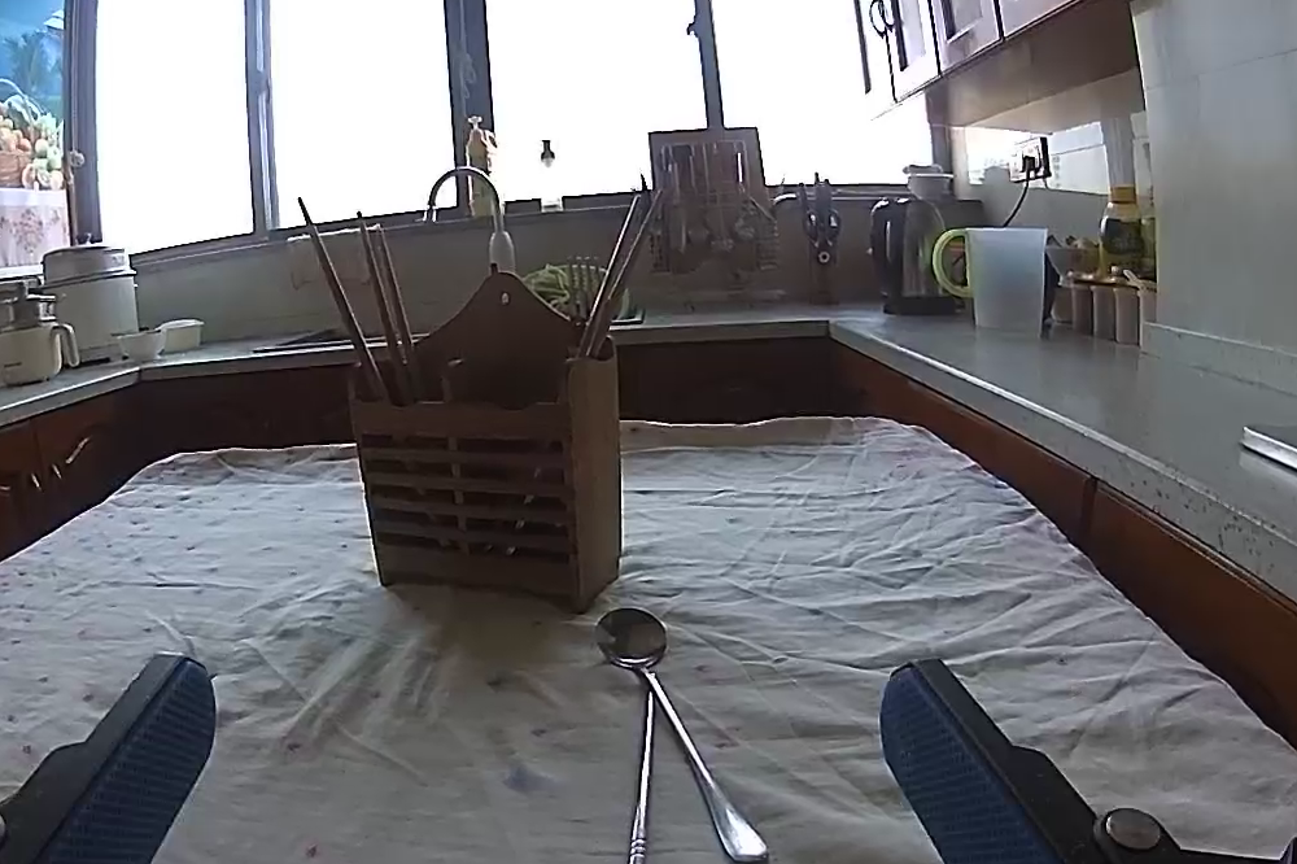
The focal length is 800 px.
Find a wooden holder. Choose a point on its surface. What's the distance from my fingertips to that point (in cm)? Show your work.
Where the fingertips would meet: at (550, 648), depth ≈ 12.9 cm
Wooden holder: at (494, 483), depth ≈ 44.7 cm
Ahead = object depth − fingertip depth = 44.7 − 12.9 = 31.8 cm
Right of the fingertips ≈ -2.9 cm
Down from the fingertips ≈ -0.6 cm
Total distance = √(ahead² + right² + down²) = √(31.8² + (-2.9)² + (-0.6)²) = 31.9 cm
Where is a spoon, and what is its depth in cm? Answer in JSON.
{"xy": [630, 636], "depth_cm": 38.2}
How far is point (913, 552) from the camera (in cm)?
45.7
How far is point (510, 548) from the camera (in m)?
0.455
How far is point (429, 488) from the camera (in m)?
0.467
